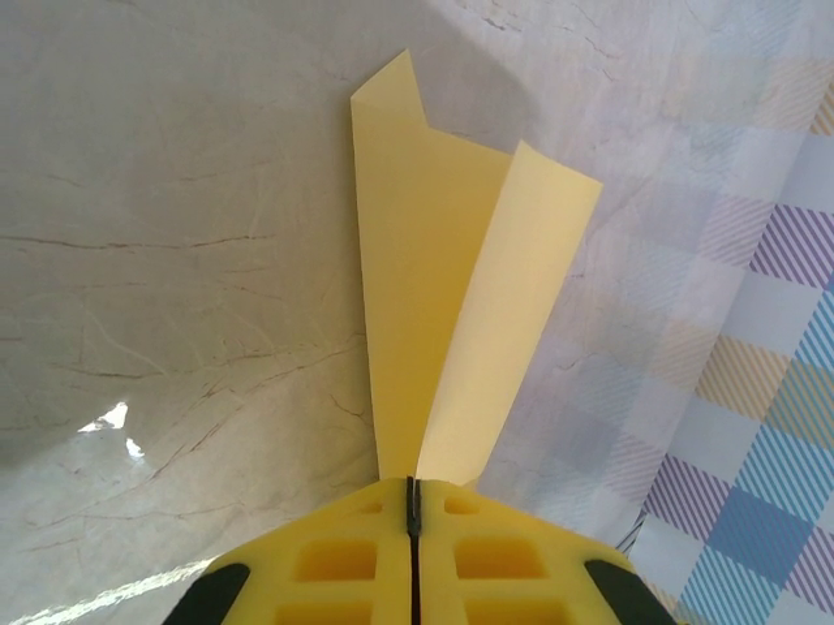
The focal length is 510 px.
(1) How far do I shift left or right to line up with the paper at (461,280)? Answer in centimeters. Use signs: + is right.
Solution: 1.4
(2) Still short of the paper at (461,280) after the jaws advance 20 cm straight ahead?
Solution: no
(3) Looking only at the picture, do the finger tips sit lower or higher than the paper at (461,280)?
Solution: lower
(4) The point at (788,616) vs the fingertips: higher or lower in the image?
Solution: lower
